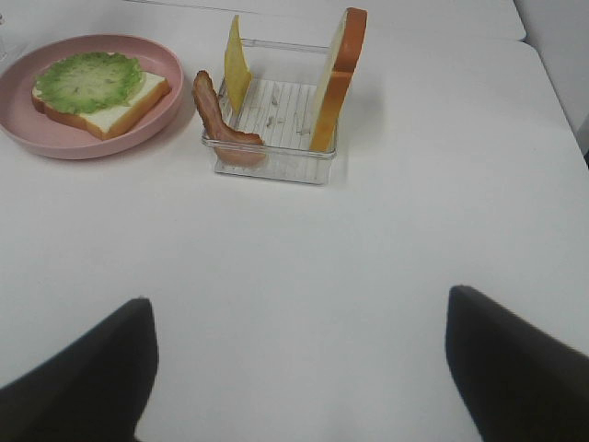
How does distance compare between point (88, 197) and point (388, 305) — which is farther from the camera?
point (88, 197)

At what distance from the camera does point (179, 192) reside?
0.461m

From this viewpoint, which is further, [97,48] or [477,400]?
[97,48]

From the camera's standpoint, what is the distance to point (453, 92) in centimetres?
58.6

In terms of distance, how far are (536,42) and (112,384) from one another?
0.732 meters

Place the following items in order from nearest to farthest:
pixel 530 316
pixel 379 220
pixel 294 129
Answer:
1. pixel 530 316
2. pixel 379 220
3. pixel 294 129

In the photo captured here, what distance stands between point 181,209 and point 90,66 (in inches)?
9.09

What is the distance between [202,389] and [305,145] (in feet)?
0.913

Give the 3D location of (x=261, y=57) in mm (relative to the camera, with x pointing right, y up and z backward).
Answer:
(-40, 181, -568)

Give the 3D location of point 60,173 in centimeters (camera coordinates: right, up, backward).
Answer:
(-23.7, 3.1, -47.0)

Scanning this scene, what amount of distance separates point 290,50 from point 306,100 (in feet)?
0.207

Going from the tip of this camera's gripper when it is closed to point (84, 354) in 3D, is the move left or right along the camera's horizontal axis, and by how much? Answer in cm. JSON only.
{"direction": "left", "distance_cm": 4.0}

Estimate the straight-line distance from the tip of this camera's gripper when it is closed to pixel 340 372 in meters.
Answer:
0.252

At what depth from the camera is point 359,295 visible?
0.394 m

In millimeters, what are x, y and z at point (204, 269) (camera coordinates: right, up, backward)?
(-79, -57, -405)

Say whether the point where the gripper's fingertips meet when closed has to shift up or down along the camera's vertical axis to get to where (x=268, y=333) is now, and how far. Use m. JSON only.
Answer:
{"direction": "down", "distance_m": 0.072}

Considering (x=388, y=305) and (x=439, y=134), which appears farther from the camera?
(x=439, y=134)

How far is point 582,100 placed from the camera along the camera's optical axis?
1.747ft

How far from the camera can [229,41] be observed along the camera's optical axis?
50.9cm

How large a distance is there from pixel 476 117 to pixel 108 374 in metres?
0.547

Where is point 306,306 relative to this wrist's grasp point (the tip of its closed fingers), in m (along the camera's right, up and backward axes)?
(0.010, -0.054, -0.265)

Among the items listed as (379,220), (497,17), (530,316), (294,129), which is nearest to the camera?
(530,316)

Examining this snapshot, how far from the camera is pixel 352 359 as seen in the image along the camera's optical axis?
0.357 m

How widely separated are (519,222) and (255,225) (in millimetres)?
258

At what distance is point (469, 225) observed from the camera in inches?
17.68

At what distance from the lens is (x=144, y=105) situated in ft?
1.711

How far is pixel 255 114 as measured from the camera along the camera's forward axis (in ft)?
1.782
